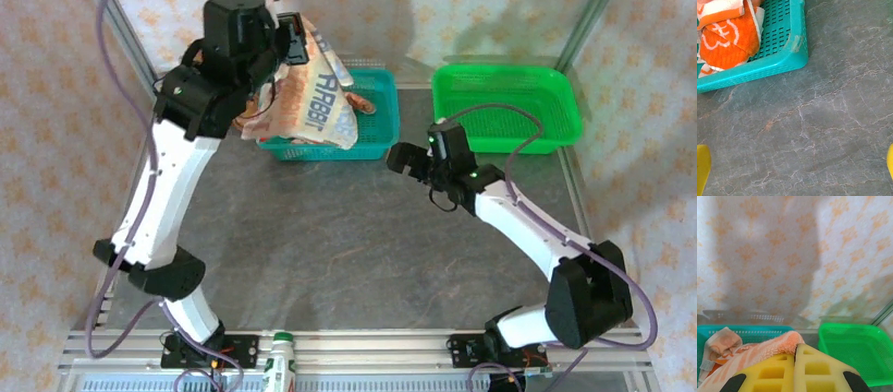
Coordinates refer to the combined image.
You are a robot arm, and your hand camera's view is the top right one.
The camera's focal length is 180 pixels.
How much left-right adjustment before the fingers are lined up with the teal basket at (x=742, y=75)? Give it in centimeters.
6.5 centimeters to the left

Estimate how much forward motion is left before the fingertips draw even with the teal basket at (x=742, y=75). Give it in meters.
About 0.122 meters

